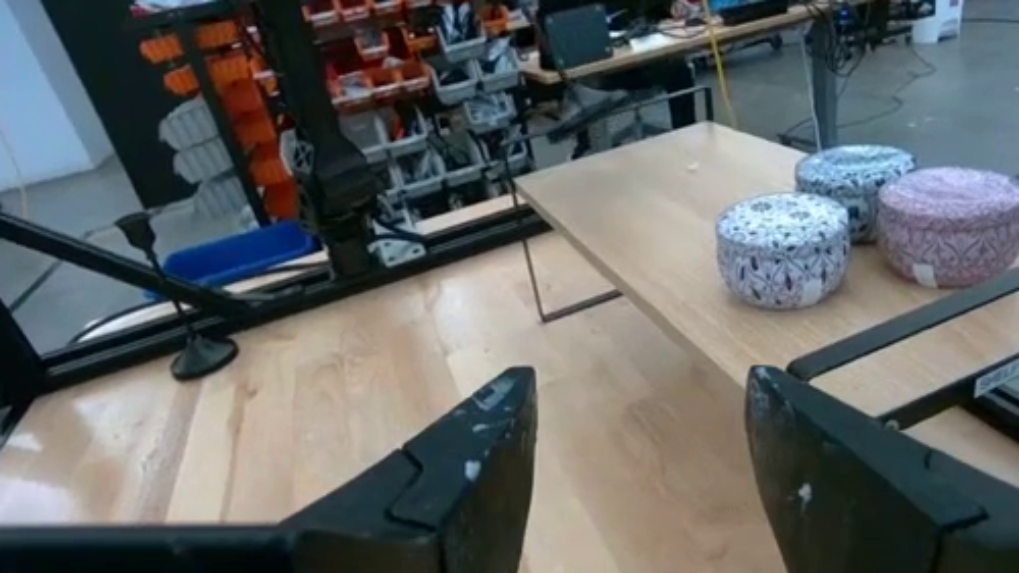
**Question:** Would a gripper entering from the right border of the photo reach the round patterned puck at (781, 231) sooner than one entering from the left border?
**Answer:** Yes

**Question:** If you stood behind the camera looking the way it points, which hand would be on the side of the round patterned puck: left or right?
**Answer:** Right

